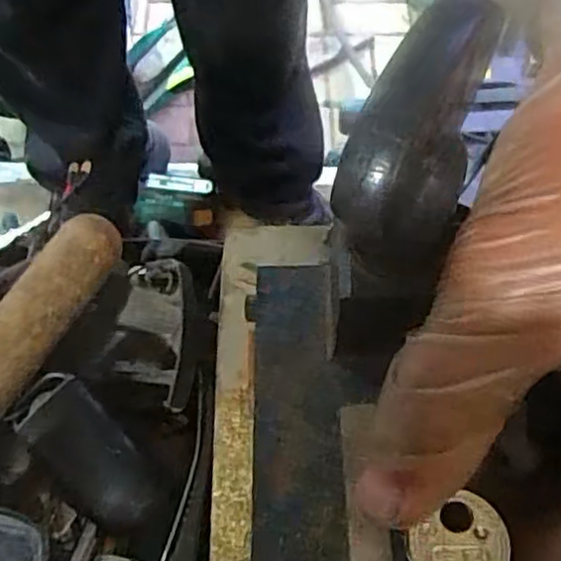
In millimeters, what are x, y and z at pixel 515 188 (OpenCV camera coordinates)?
(43, -17, 121)

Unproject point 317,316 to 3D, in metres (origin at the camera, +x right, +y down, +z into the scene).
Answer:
(0.010, 0.010, 0.188)

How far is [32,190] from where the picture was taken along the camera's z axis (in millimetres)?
906

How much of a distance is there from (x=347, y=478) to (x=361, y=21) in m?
1.449

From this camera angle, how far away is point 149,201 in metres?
0.848

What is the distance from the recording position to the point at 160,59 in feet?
4.184

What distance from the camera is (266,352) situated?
184 millimetres

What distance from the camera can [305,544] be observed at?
16.4 cm

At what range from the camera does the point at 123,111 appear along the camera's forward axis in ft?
2.570

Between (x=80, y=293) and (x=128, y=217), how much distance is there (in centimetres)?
62.0

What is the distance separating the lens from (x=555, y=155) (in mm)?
118

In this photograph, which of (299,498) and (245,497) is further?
(245,497)

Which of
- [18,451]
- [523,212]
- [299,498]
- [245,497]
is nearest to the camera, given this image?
[523,212]

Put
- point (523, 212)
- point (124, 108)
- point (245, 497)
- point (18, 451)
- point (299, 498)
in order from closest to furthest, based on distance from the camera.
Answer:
point (523, 212) → point (299, 498) → point (245, 497) → point (18, 451) → point (124, 108)

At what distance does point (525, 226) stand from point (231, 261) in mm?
148

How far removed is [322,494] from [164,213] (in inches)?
28.14

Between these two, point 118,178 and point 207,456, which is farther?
point 118,178

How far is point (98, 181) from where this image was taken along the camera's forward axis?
0.775 m

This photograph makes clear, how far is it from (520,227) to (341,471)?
3.24 inches

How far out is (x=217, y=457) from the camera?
0.223 m

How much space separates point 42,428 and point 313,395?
111mm

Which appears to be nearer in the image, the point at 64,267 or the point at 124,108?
the point at 64,267

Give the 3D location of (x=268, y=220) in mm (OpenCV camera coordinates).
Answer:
(-15, -73, 822)
